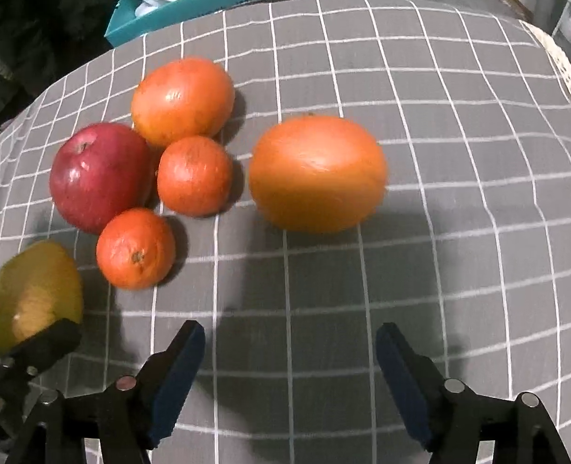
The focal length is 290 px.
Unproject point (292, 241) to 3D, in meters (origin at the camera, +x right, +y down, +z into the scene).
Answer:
(0.004, 0.005, 0.158)

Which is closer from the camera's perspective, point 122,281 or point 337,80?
point 122,281

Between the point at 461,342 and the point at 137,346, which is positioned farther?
the point at 137,346

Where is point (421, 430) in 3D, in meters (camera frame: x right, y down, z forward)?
(0.037, 0.053, 0.058)

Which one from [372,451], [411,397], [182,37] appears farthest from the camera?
[182,37]

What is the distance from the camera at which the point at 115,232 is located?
131mm

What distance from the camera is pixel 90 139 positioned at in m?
0.134

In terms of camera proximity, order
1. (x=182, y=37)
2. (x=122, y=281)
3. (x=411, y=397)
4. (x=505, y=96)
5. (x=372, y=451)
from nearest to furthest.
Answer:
1. (x=411, y=397)
2. (x=372, y=451)
3. (x=122, y=281)
4. (x=505, y=96)
5. (x=182, y=37)

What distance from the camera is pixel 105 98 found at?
218 mm

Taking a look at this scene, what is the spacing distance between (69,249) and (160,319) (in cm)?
10.7

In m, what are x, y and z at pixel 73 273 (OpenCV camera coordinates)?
(-0.123, 0.021, 0.132)

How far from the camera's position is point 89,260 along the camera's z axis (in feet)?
0.574

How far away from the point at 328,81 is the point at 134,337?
0.699 ft

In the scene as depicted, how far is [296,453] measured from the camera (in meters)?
0.111

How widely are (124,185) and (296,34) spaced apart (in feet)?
0.560

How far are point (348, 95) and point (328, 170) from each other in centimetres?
10.3

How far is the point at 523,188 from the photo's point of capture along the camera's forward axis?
5.26 inches

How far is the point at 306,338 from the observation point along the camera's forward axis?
13.8cm

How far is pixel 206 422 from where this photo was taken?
0.405 feet

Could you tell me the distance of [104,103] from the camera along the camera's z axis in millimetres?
216

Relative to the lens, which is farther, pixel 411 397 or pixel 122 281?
pixel 122 281

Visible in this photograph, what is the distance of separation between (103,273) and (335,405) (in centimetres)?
14.0

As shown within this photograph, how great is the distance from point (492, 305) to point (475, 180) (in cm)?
7.5
